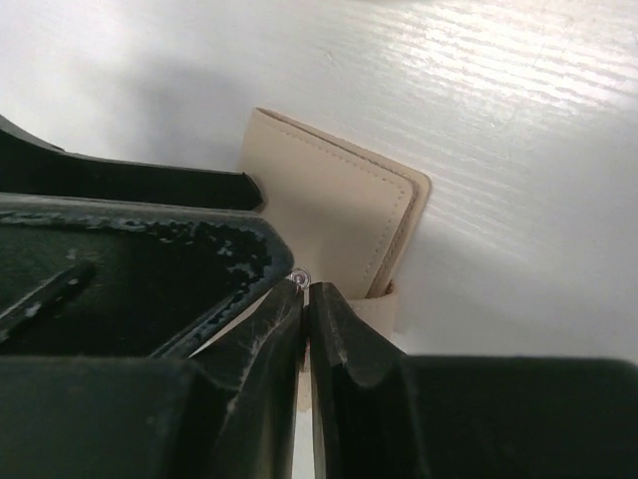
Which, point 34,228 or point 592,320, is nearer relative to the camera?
point 34,228

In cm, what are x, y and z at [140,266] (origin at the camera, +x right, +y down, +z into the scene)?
(-3.3, 0.5, 7.9)

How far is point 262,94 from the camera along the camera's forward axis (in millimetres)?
183

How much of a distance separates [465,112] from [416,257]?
0.177 feet

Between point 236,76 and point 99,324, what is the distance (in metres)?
0.140

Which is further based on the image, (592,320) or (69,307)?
(592,320)

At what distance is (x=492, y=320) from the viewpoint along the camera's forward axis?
151 millimetres

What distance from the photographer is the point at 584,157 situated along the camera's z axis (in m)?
0.129

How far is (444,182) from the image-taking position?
0.151 metres

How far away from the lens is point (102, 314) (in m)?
0.078

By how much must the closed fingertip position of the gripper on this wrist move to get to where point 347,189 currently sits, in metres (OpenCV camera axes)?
(0.016, -0.037, 0.018)

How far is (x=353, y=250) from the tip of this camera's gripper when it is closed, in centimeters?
3.1

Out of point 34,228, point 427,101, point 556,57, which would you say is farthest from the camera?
point 427,101

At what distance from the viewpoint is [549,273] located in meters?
0.139

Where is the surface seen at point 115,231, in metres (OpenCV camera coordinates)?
(-0.037, -0.002, 0.077)

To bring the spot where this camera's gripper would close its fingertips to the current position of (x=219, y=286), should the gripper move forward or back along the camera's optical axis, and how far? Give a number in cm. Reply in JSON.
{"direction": "back", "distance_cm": 6.6}

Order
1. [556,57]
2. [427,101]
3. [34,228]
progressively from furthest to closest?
[427,101] → [556,57] → [34,228]

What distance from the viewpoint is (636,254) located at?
0.415 ft

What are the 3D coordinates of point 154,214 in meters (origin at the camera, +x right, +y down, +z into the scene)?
(-0.030, -0.005, 0.078)

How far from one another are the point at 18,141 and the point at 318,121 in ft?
0.368

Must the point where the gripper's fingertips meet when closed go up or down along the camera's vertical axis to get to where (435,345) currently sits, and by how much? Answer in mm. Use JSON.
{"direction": "down", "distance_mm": 23}

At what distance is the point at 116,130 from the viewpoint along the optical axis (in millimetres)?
237

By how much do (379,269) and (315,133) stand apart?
60 mm

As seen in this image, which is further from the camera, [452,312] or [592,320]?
[452,312]

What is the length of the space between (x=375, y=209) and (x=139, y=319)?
0.339ft

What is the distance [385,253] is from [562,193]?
6.2cm

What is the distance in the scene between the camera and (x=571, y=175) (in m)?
0.131
